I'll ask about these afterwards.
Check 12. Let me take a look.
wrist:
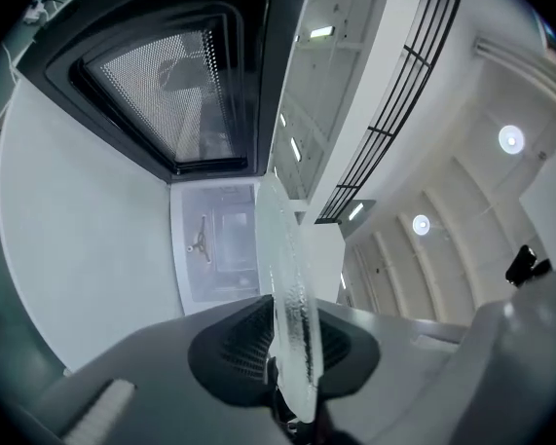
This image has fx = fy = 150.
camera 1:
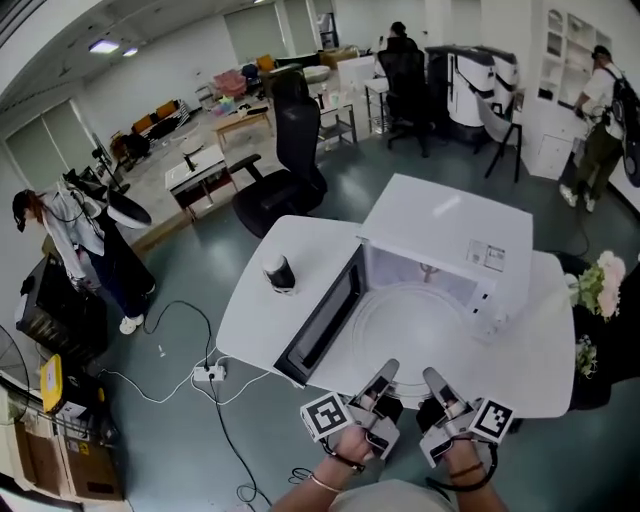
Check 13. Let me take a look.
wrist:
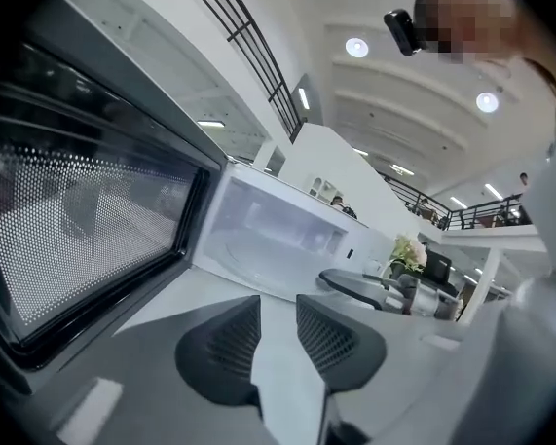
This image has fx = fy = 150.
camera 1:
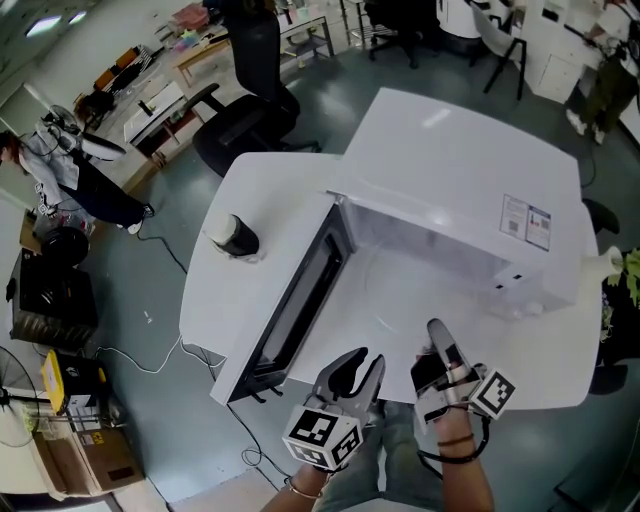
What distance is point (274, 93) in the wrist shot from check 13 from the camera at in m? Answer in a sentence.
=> The camera is 2.60 m from point (274, 93) in the wrist shot from check 13.
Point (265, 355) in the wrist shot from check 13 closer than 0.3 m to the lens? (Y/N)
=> Y
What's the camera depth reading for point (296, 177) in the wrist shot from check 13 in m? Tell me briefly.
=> Depth: 3.57 m.
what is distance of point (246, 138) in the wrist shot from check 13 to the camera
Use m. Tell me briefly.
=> Roughly 3.73 m from the viewpoint.
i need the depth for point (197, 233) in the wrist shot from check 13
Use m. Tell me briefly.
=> Approximately 0.26 m.
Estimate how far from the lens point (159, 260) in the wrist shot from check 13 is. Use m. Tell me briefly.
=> Depth: 0.18 m.
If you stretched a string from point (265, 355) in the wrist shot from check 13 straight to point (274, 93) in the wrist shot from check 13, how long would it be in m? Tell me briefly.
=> 3.84 m
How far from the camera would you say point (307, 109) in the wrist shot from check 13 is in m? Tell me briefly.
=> 3.85 m or so.
